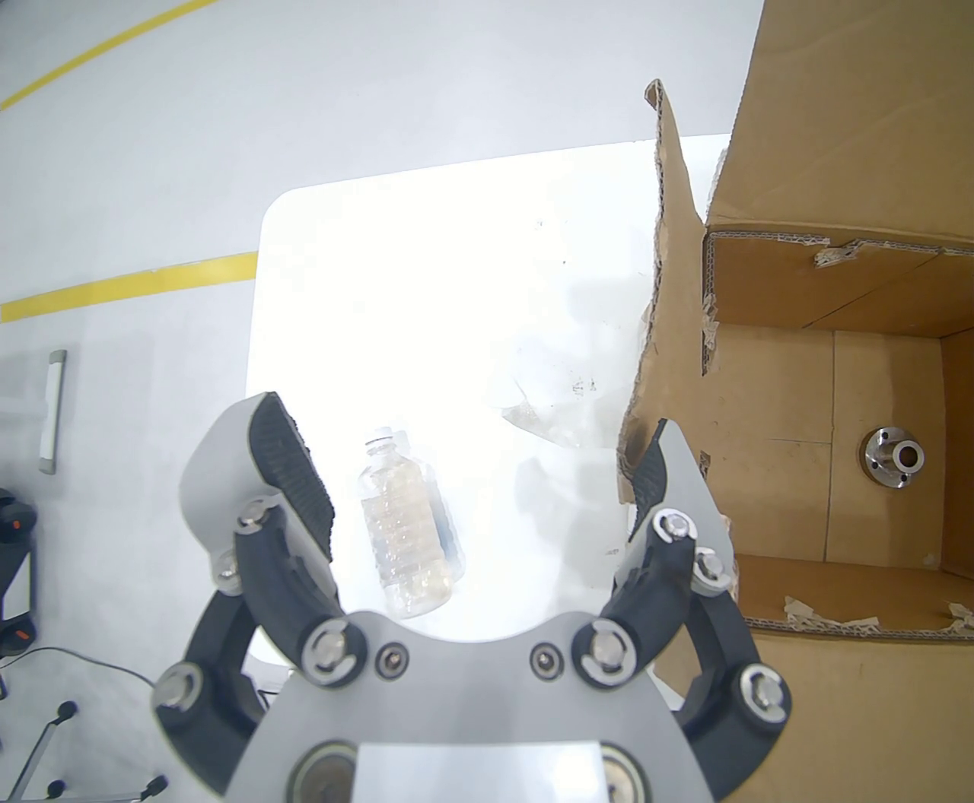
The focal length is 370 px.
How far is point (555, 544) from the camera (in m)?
0.364
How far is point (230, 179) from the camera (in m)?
1.276
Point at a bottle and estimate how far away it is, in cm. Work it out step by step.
Location: (414, 569)
Opposite edges: (374, 433), (425, 612)
Size in pixels = sqrt((425 - 374)^2 + (612 - 433)^2) = 186 px
Actual size: about 18.3 cm
Depth = focal length * actual size / size in pixels = 370 * 18.3 / 186 = 36.4 cm
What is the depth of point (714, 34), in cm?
101.1
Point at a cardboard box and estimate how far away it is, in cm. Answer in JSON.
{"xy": [813, 166], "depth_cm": 18.1}
